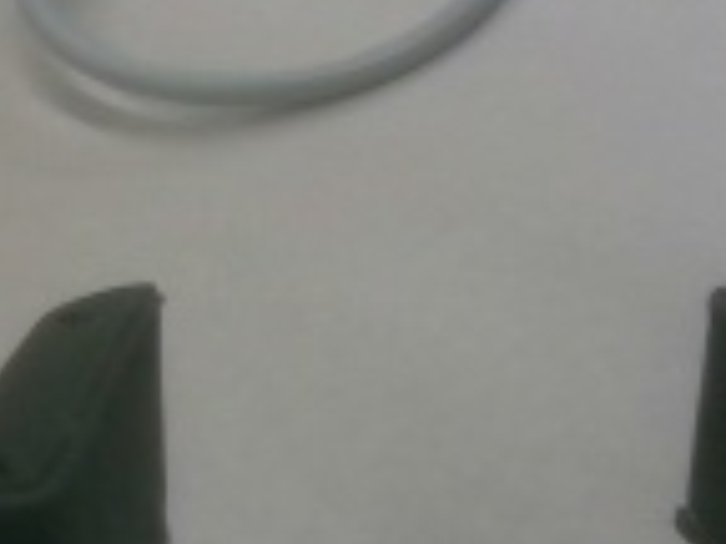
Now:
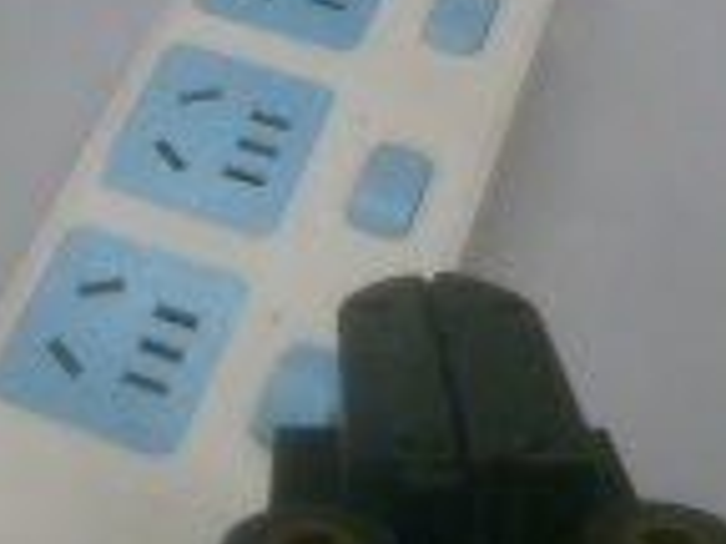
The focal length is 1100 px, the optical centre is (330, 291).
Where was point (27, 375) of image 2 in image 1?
out of view
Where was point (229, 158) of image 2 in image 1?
out of view
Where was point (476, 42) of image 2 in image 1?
out of view
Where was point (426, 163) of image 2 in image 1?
out of view
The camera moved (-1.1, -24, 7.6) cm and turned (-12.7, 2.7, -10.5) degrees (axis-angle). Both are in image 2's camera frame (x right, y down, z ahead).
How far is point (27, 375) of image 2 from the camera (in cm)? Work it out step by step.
Match in image 1: out of view, so can't triangulate
Depth ≈ 17.9 cm
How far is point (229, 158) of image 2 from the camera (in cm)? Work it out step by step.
Match in image 1: out of view, so can't triangulate
Depth ≈ 19.7 cm
